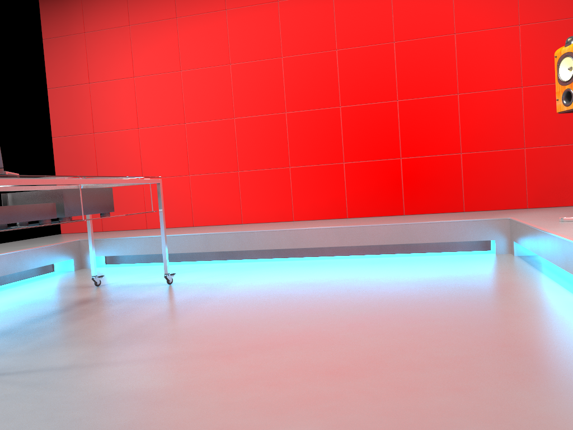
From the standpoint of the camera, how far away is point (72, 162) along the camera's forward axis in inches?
201

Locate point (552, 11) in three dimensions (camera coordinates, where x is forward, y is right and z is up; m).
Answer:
(3.98, 2.13, 1.63)

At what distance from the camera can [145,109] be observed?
4.87 meters

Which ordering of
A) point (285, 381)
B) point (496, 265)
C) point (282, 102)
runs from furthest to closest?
point (282, 102) → point (496, 265) → point (285, 381)

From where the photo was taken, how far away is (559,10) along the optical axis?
3.97 m

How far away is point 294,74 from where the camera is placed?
450 centimetres

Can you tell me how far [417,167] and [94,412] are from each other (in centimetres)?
353

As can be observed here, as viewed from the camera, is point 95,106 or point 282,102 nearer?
point 282,102

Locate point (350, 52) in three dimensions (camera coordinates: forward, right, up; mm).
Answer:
(4371, 564, 1427)

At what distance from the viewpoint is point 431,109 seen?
4248 millimetres

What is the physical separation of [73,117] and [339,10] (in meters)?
2.85

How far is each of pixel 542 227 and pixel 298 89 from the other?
2530 mm

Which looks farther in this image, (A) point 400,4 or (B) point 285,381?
(A) point 400,4

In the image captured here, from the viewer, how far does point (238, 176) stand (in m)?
4.69

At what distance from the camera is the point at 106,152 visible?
5.00 m

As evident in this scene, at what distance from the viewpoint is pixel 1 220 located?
81.6 inches

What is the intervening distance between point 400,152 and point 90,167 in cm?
308

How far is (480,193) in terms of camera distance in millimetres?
4201

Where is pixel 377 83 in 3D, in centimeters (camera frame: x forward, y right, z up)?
(434, 79, 115)

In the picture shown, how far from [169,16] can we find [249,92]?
109cm

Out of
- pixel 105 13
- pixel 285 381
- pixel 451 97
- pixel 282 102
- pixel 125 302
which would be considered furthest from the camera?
pixel 105 13

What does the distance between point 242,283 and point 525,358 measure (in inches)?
72.7

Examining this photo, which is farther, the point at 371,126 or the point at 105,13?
the point at 105,13
